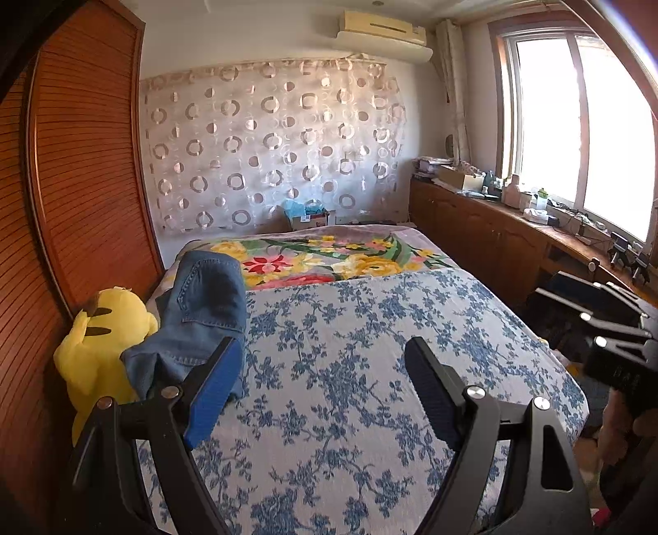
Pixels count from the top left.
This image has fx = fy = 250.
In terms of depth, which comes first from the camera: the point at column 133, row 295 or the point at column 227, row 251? point at column 133, row 295
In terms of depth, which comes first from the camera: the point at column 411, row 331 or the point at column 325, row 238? point at column 411, row 331
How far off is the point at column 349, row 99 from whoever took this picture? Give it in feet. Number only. 6
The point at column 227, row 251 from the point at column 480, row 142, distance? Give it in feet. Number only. 7
